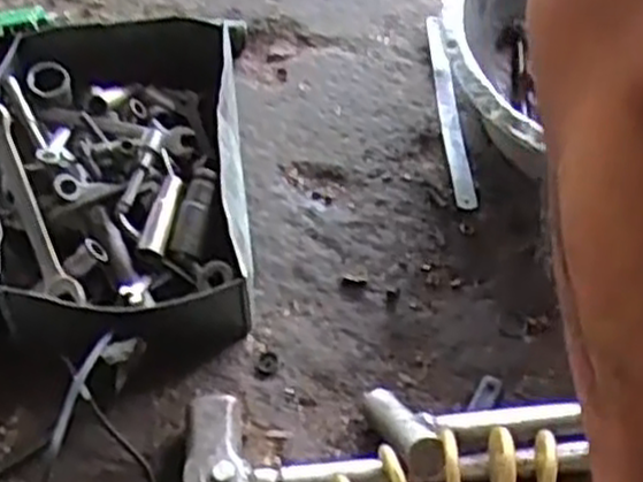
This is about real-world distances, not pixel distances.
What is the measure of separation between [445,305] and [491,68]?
303mm

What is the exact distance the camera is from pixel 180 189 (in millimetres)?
764

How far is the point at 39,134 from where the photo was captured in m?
0.82

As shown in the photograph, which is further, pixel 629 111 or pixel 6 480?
pixel 6 480

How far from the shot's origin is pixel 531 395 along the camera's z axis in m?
0.74

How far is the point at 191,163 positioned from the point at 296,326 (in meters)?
0.17

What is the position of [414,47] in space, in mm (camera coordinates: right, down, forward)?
(107, -221, 1012)

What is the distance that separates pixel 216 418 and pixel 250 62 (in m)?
0.47

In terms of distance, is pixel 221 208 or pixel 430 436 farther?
pixel 221 208

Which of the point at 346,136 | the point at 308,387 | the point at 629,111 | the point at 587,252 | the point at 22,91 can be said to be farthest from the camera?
the point at 346,136

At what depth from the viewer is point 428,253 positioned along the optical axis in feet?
2.71

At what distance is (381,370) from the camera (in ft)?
2.47

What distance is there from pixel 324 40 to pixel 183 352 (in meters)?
0.46

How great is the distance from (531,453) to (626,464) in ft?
0.95

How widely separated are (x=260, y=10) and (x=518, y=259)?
0.45m

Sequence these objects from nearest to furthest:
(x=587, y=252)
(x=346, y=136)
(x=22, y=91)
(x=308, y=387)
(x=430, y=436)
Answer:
1. (x=587, y=252)
2. (x=430, y=436)
3. (x=308, y=387)
4. (x=22, y=91)
5. (x=346, y=136)

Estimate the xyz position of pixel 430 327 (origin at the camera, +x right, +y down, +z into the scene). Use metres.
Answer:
(0.096, 0.076, 0.779)

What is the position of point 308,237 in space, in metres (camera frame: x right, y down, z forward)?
(-0.012, -0.003, 0.840)

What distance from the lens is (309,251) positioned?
829 millimetres

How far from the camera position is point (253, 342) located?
0.76 metres

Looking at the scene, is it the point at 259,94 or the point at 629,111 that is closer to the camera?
the point at 629,111

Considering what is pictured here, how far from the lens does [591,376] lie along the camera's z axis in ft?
1.31

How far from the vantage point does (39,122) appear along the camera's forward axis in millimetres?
820
